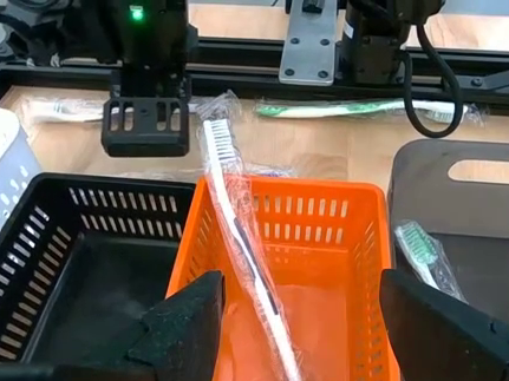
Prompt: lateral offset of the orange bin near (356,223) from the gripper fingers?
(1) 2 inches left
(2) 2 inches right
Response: 2

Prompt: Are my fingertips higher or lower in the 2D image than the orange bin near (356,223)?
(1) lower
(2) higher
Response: 1

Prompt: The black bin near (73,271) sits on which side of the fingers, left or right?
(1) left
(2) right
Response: 1

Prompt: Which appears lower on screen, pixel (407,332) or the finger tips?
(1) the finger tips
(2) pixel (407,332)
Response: 2

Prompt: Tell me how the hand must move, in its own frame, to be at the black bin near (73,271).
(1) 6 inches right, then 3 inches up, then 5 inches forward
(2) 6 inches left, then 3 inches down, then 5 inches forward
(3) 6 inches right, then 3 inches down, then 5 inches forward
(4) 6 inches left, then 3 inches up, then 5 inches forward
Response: 2

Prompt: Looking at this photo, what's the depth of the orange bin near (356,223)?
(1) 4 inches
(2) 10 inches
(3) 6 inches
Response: 2

